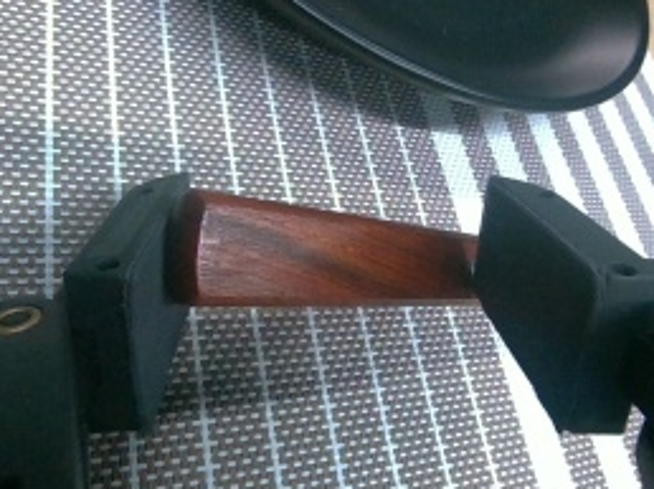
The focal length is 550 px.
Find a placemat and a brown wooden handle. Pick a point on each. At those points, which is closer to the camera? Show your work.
Placemat: pixel (16, 59), depth ≈ 11.2 cm
Brown wooden handle: pixel (262, 254), depth ≈ 8.5 cm
Comparison: 8.5 < 11.2
Answer: brown wooden handle
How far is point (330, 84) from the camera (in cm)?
14.9
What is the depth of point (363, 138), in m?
0.146
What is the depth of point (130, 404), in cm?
6.9
